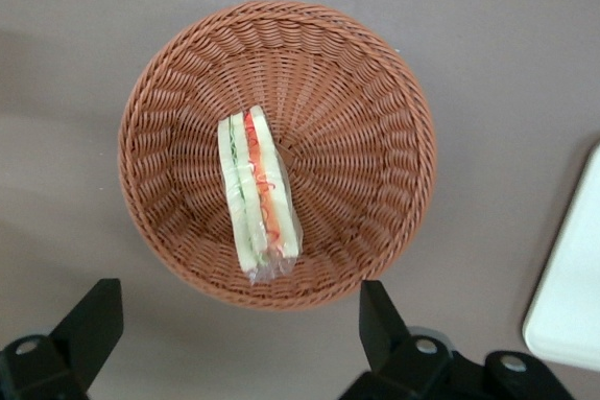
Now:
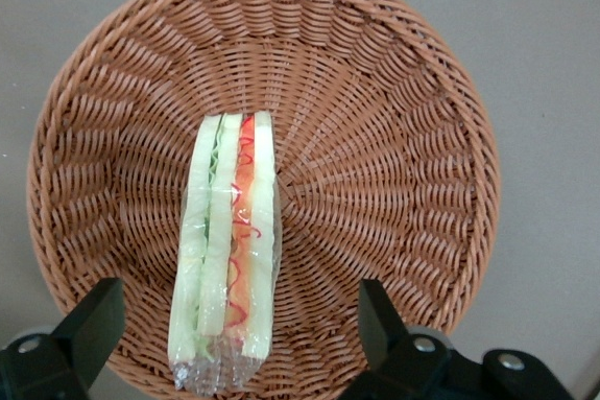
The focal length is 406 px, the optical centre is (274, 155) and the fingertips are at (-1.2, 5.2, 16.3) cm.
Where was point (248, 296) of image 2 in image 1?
[277, 224]
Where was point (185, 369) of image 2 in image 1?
[253, 273]
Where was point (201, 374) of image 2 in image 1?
[263, 273]
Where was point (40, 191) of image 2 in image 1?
[128, 176]
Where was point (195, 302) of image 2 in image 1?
[247, 236]
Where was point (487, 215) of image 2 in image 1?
[427, 174]
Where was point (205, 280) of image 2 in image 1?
[249, 222]
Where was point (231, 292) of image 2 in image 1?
[266, 225]
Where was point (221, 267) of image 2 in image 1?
[256, 212]
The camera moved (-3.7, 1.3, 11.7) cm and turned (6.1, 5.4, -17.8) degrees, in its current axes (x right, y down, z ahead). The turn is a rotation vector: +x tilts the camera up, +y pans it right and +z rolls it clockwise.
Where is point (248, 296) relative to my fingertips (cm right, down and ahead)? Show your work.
Same point in image 1: (277, 224)
Lens distortion: small
Corrected for the turn = (277, 224) rotated by (-6.1, -5.4, 17.8) degrees = (210, 261)
Shift in x = 210 - 248 = -38 px
Pixels from centre = 210 - 274 = -64 px
Depth = (focal length * move right - pixels from centre * move ahead) / shift = (406 * (-3.7) - (-64) * 11.7) / (-38) = (-1502.2 - (-748.8)) / (-38) = -753.4 / (-38) = 19.8 cm
Right of the camera = (x - centre x) * depth / focal length = (248 - 274) * 19.8 / 406 = -1.3 cm
Down from the camera = (y - centre y) * depth / focal length = (296 - 155) * 19.8 / 406 = 6.9 cm
Offset = (right, down, depth) - fingertips = (-1.3, 6.9, 19.8) - (-1.2, 5.2, 16.3) = (-0.1, 1.7, 3.5) cm
If I closed now, would that point be between the fingertips? no
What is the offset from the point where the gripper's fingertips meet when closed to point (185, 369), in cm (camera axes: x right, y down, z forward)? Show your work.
Same point in image 1: (253, 273)
Lens distortion: small
Corrected for the turn = (253, 273) rotated by (-6.1, -5.4, 17.8) degrees = (169, 304)
Shift in y = 304 - 369 = -65 px
Pixels from centre = 304 - 155 = 149 px
Depth = (focal length * move down - pixels from centre * move ahead) / shift = (406 * 1.3 - 149 * 11.7) / (-65) = (527.8 - 1743.3) / (-65) = -1215.5 / (-65) = 18.7 cm
Right of the camera = (x - centre x) * depth / focal length = (185 - 274) * 18.7 / 406 = -4.1 cm
Down from the camera = (y - centre y) * depth / focal length = (369 - 155) * 18.7 / 406 = 9.9 cm
Offset = (right, down, depth) - fingertips = (-4.1, 9.9, 18.7) - (-1.2, 5.2, 16.3) = (-2.9, 4.7, 2.4) cm
If I closed now, would that point be between the fingertips? no
